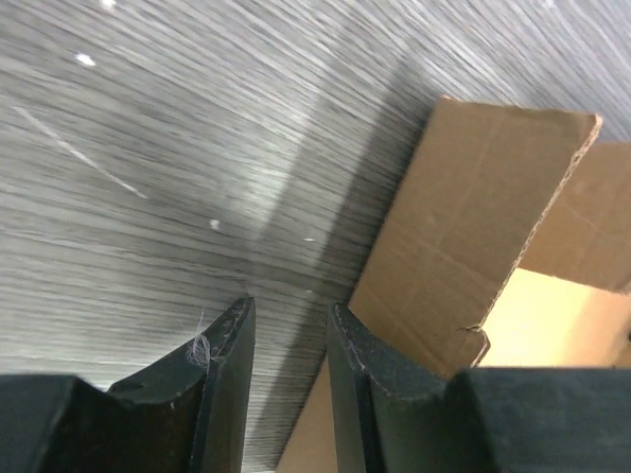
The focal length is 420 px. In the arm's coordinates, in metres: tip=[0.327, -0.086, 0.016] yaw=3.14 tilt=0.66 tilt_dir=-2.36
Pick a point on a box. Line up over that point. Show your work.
Box: at (497, 265)
Where the gripper would land: (277, 294)
Gap right in the picture ≈ 0.039 m
Gap up in the picture ≈ 0.029 m
Picture right, in the arm's axes = (cos(yaw), sin(yaw)) = (cos(3.14), sin(3.14)) = (-1.000, 0.002)
Picture up, in the arm's axes = (-sin(yaw), cos(yaw)) = (-0.002, -1.000)
Move = gap right × picture right + gap up × picture up = 0.039 × (-1.000, 0.002) + 0.029 × (-0.002, -1.000) = (-0.039, -0.029) m
New position = tip + move = (0.327, -0.086) + (-0.039, -0.029) = (0.288, -0.115) m
Length of the move = √((-0.039)² + (-0.029)²) = 0.049 m
Already lined up (within 0.02 m)? 0.049 ≥ 0.02, so no
